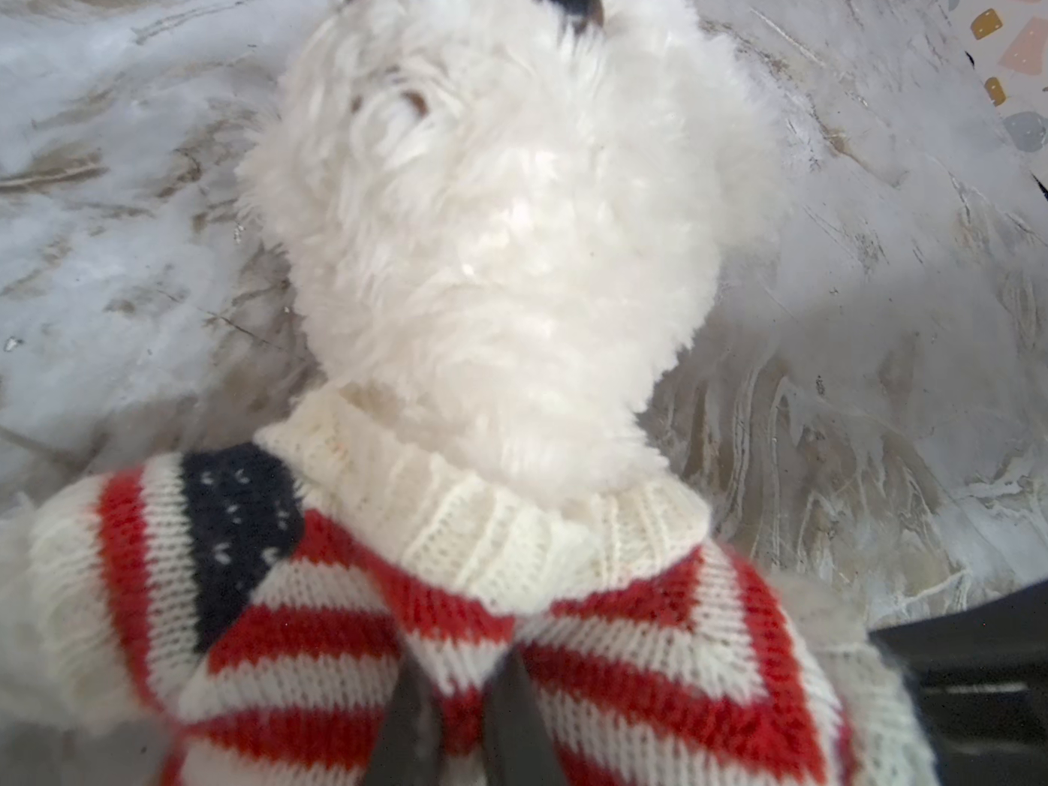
Suppose the picture is rotated 270 degrees clockwise. Is the sweater seen at column 245, row 577 then in the bottom or top half? -> Bottom
In standard image coordinates, is the x value of the sweater seen at column 245, row 577 less than half the image width? -> Yes
